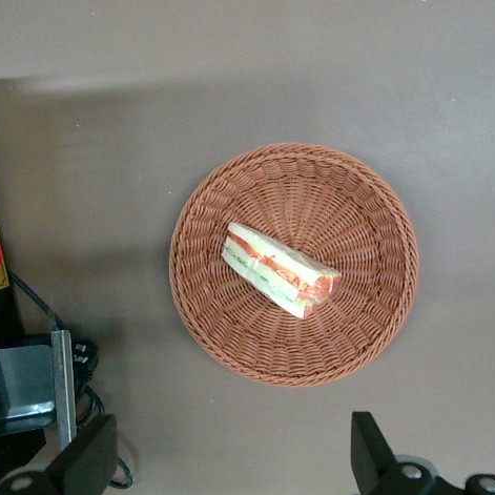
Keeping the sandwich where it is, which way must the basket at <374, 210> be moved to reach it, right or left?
left

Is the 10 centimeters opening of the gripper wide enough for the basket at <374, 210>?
no

